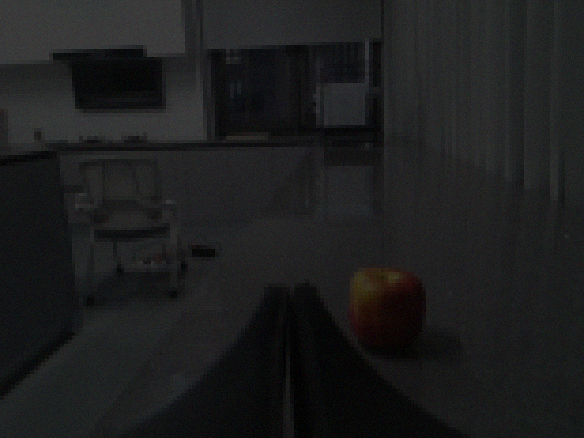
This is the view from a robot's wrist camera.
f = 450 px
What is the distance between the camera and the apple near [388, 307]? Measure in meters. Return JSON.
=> {"result_m": 0.386}
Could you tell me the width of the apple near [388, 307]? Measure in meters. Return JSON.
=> {"result_m": 0.066}
